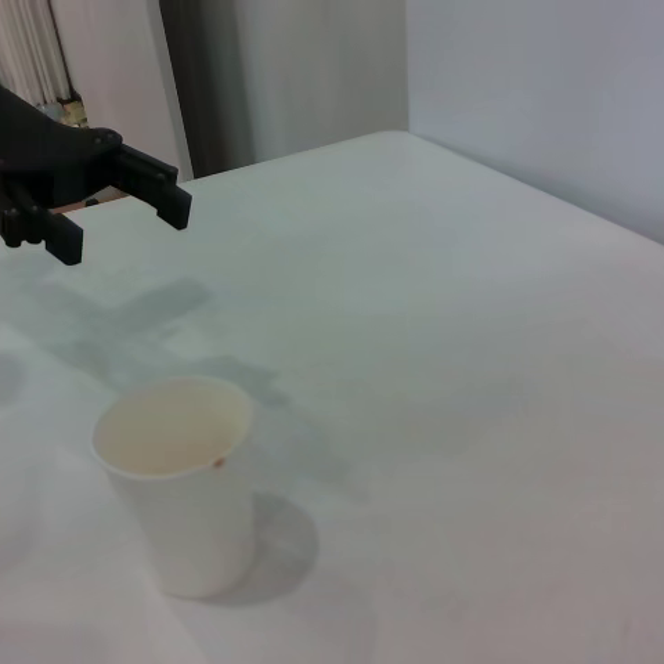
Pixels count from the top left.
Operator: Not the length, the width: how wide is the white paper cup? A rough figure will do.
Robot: 6 cm
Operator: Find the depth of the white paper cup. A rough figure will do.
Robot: 41 cm
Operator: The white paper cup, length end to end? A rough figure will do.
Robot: 10 cm
